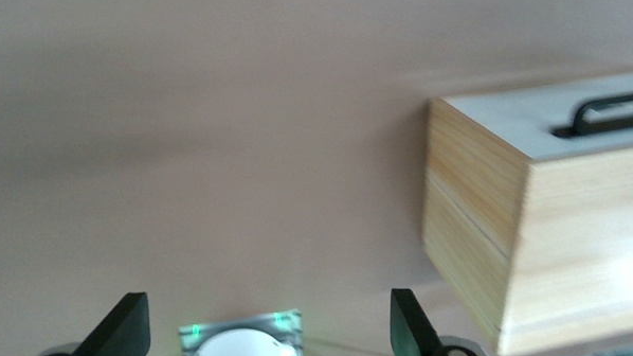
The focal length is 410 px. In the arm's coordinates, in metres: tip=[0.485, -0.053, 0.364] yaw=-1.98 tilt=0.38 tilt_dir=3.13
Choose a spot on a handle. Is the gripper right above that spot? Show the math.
Handle: pixel (582, 127)
Where the gripper would land: (241, 67)
Error right in the image ≈ 0.335 m
Error up in the image ≈ -0.039 m
Image right, in the arm's axes = (cos(yaw), sin(yaw)) = (cos(-1.98), sin(-1.98)) = (-0.398, -0.917)
Image up, in the arm's axes = (-sin(yaw), cos(yaw)) = (0.917, -0.398)
Move = error right · image right + error up · image up = 0.335 · (-0.398, -0.917) + (-0.039) · (0.917, -0.398) = (-0.169, -0.292) m
Target = tip + move = (0.485, -0.053) + (-0.169, -0.292) = (0.316, -0.345) m
Distance to move = √((-0.169)² + (-0.292)²) = 0.337 m
Lined up (within 0.02 m)? 0.337 ≥ 0.02, so no
